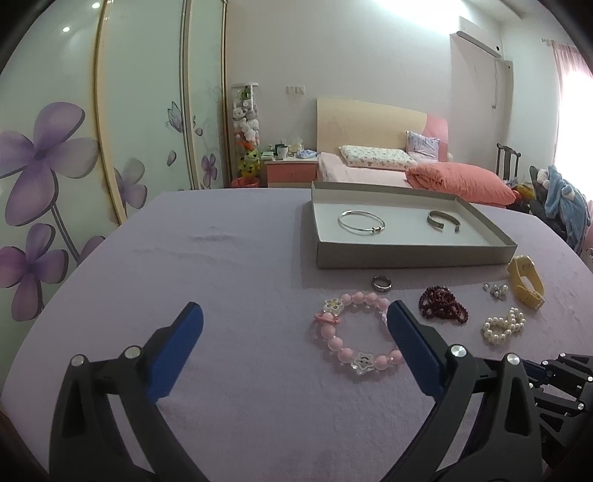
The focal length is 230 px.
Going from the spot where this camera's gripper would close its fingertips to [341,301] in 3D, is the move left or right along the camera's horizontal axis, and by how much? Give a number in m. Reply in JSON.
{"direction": "right", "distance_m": 0.042}

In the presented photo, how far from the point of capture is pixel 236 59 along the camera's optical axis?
162.3 cm

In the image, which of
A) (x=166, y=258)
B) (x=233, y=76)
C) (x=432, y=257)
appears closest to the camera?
(x=432, y=257)

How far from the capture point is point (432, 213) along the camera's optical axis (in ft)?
1.22

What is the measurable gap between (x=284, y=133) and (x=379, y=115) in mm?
959

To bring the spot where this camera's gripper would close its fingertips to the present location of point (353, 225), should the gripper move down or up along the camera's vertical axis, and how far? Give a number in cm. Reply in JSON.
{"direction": "up", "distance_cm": 6.0}

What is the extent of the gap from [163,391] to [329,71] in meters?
2.39

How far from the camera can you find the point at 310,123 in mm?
1998

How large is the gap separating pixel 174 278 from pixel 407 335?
24.1 centimetres

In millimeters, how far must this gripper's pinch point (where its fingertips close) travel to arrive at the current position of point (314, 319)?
74

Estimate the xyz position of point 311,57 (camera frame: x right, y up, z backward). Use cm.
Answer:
(14.6, 175.0, -163.7)

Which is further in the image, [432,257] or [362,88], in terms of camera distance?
[362,88]

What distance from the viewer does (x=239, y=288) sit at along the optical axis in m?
0.23

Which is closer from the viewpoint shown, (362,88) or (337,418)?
(337,418)

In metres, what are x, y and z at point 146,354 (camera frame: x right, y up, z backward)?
(-0.054, -0.041, -0.062)

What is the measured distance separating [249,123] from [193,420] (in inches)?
83.04

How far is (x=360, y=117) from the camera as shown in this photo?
1897 millimetres

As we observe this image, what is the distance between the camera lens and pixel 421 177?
1.32 metres

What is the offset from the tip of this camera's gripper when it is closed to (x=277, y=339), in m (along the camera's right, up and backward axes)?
(-0.015, -0.045, -0.046)

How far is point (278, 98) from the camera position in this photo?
1.86 metres

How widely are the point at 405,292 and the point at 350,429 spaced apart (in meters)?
0.15

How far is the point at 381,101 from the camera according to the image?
6.067 ft

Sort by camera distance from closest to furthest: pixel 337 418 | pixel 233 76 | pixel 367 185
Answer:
pixel 337 418 < pixel 367 185 < pixel 233 76

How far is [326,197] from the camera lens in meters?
0.41

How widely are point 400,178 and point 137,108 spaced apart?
5.707 feet

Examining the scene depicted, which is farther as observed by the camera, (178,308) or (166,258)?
(166,258)

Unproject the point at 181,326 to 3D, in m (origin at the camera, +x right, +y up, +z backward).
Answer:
(-0.048, -0.035, -0.082)
